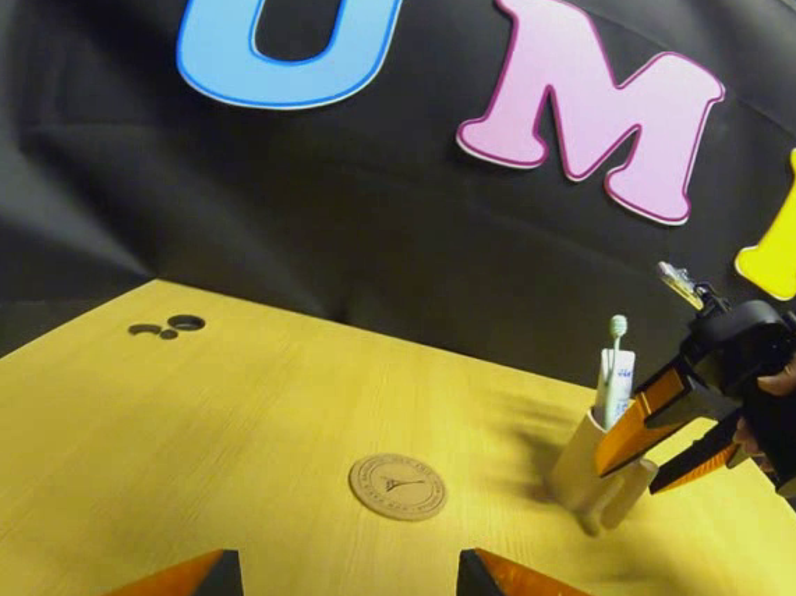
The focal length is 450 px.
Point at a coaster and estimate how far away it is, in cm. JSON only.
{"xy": [398, 486], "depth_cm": 37.7}
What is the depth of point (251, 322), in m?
0.630
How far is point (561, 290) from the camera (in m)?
0.605
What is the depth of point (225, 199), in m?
0.590
